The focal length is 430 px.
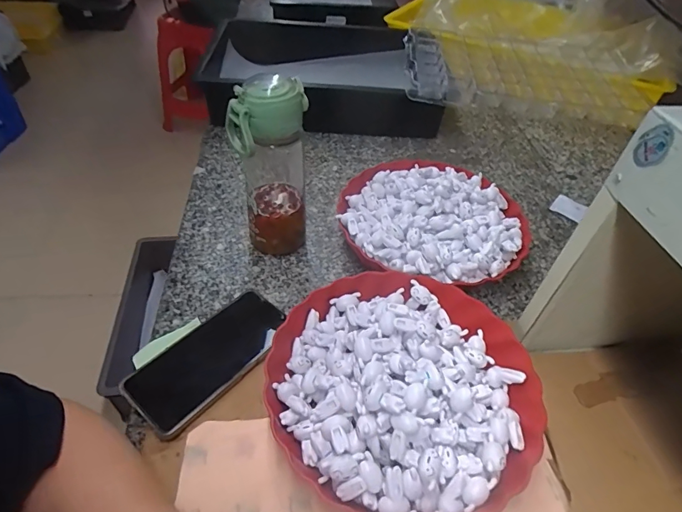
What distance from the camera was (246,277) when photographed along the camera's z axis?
0.524 meters

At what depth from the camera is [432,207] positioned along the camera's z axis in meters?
0.543

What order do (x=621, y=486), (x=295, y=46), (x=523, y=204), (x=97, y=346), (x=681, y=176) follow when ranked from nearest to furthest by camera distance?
(x=681, y=176), (x=621, y=486), (x=523, y=204), (x=295, y=46), (x=97, y=346)

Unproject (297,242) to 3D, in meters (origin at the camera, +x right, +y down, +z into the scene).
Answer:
(-0.055, -0.017, 0.545)

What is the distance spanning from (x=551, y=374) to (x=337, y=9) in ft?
3.164

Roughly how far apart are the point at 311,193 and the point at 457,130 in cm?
34.2

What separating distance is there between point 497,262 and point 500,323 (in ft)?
0.318

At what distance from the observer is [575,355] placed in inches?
17.76

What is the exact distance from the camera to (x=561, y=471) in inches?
14.67

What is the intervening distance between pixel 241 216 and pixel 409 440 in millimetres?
375

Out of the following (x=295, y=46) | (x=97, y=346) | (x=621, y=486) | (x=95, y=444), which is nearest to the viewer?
(x=95, y=444)

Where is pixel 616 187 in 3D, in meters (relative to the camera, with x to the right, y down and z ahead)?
(0.196, -0.049, 0.308)

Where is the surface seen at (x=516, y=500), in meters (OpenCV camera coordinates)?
(0.151, 0.210, 0.372)

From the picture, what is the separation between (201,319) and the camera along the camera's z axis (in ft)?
1.550

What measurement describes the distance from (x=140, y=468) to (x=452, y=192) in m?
0.449

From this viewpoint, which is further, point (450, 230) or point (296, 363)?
point (450, 230)

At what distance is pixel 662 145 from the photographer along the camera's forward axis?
0.274m

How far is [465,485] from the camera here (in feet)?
1.099

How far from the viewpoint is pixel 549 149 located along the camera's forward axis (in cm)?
78.8

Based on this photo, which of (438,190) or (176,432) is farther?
(438,190)

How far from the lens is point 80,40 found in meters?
2.192

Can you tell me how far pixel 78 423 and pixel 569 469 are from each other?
0.402 m

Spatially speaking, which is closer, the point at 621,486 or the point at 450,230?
the point at 621,486
